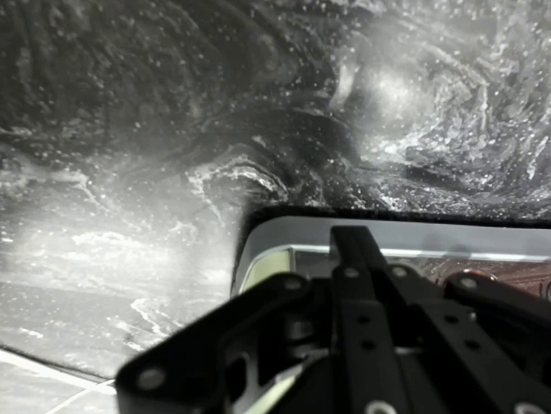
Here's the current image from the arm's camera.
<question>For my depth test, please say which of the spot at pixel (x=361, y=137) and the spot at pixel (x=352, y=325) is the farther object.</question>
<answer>The spot at pixel (x=361, y=137)</answer>
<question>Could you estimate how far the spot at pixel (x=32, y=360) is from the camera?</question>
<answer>44.5 cm</answer>
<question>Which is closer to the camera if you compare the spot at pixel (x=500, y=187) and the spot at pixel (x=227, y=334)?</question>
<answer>The spot at pixel (x=227, y=334)</answer>
